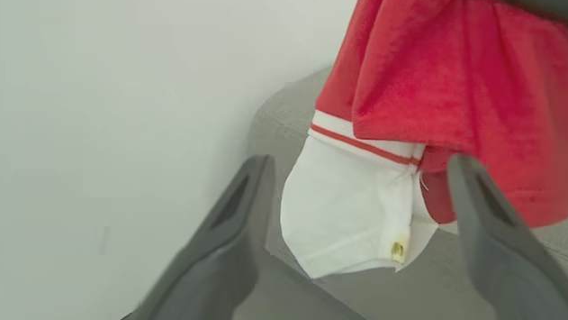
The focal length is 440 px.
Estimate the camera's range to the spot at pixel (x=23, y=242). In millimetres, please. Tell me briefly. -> I'd estimate 544 millimeters.
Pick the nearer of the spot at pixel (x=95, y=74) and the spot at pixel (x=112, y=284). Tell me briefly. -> I'd say the spot at pixel (x=95, y=74).
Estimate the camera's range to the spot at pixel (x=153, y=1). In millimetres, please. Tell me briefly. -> 507 millimeters.
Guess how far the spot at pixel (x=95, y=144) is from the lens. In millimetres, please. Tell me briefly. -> I'd say 546 millimeters.
